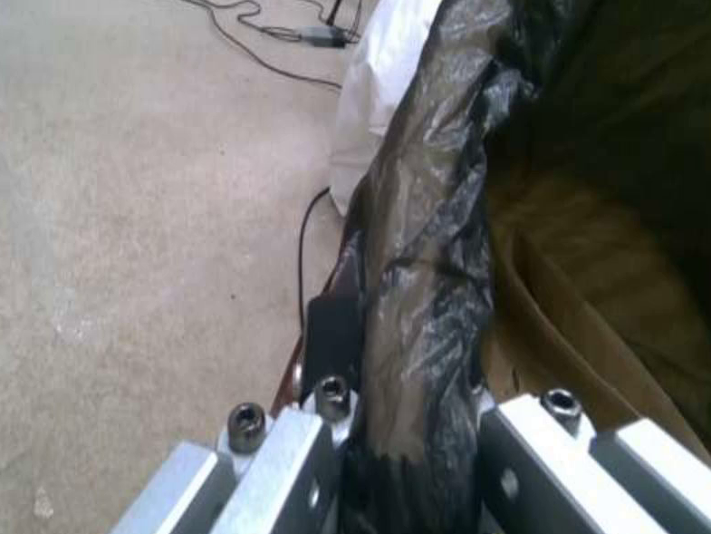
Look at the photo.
What's the depth of the spot at pixel <62, 247> in this frame? No need to be exact.
Answer: 0.63 metres
How far from the camera would you say the spot at pixel <12, 256> is? No need to be exact.
Answer: 0.60 metres
the depth at the spot at pixel <378, 58>? No need to be exact.
Answer: 0.62 metres
How long would a straight line from the spot at pixel <120, 7> to the spot at pixel <12, 256> be? No need to be exact.
Answer: 0.84 metres
How far is the spot at pixel <98, 332> from me, looking through this camera? No need to be exact.
Answer: 0.55 metres
